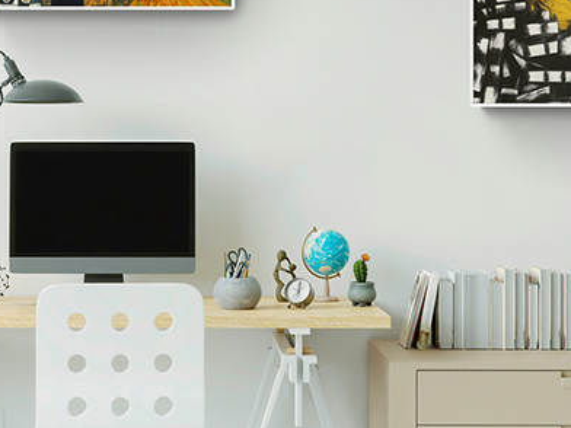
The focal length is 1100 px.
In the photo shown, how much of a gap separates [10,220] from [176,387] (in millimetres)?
909

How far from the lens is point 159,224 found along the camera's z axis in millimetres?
3155

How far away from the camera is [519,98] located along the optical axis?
3.35 m

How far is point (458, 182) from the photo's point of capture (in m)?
3.41

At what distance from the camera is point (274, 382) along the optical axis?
9.97 ft

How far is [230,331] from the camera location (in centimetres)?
336

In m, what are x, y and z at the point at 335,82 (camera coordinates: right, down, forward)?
(0.14, -0.40, 3.36)

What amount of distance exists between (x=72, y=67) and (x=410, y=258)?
1.17 meters

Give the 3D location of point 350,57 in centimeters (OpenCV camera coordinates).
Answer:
(18, -47, 336)

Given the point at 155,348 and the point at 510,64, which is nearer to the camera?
the point at 155,348

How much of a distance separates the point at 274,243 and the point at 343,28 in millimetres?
680

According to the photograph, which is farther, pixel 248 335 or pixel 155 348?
pixel 248 335

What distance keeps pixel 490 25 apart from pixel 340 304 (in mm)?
952

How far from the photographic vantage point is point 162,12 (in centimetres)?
328

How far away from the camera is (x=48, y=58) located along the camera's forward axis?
3.25m

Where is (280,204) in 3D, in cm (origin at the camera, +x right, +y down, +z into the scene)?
(-2, -3, 335)

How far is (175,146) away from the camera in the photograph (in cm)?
315

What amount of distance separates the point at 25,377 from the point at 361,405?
1.02m

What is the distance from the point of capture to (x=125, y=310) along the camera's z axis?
8.01ft

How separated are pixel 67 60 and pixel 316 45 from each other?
751 millimetres
